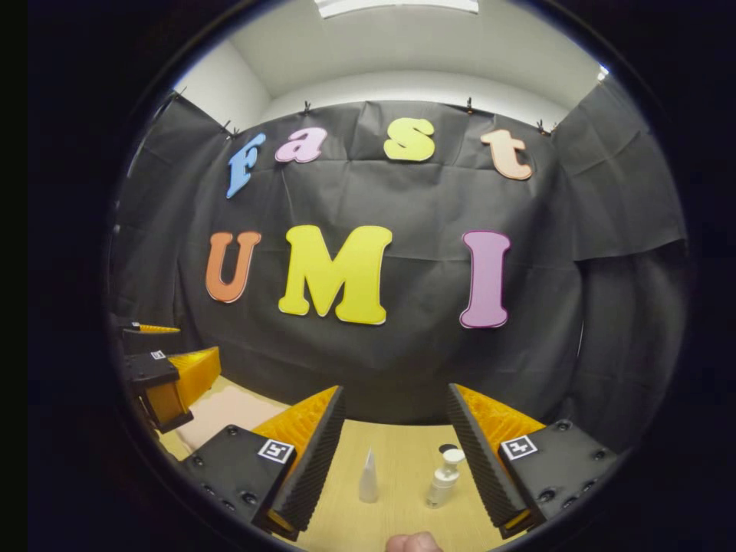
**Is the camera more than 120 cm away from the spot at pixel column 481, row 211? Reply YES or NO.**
NO

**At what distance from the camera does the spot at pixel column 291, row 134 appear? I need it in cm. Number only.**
90.9

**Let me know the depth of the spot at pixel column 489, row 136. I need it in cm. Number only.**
76.7

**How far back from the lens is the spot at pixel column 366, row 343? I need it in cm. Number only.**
74.2

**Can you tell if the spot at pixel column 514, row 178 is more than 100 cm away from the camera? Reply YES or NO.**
NO

